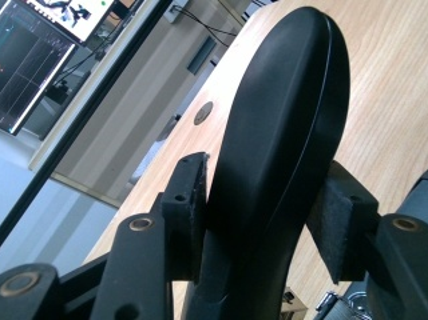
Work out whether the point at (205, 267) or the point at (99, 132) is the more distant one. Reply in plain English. The point at (99, 132) is more distant.
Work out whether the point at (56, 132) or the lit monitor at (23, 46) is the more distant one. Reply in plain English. The lit monitor at (23, 46) is more distant.
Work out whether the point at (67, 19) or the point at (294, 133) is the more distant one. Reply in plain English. The point at (67, 19) is more distant.
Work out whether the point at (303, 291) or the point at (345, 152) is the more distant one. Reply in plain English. The point at (345, 152) is more distant.
